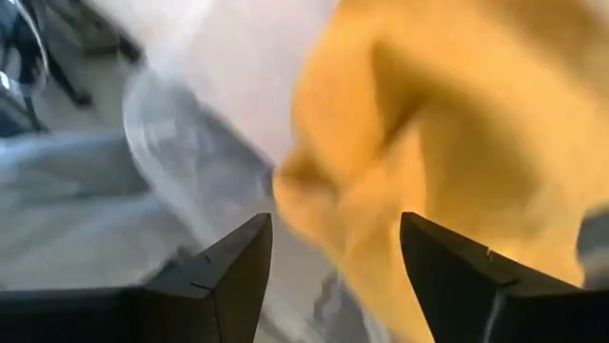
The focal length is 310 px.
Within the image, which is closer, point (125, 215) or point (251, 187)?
point (251, 187)

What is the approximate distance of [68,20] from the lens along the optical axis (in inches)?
11.18

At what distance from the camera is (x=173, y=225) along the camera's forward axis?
30.97 inches

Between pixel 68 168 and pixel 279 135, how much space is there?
62.2cm

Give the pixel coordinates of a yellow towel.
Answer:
[457,125]

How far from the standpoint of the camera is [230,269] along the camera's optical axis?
66mm

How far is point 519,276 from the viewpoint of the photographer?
62mm

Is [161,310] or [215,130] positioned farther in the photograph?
[215,130]

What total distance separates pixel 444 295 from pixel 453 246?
0.043 ft

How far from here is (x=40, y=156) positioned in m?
0.632

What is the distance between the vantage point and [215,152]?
339mm

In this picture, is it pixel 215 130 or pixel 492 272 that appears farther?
pixel 215 130

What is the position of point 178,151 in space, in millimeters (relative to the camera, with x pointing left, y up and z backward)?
(153, 24, -357)

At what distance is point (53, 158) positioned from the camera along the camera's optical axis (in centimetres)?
65.0

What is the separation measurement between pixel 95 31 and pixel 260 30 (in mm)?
166

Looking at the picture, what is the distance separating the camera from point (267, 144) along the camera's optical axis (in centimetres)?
30.9

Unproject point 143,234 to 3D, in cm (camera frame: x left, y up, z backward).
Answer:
(39.6, -14.6, -72.5)

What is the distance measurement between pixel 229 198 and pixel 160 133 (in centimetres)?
10.9
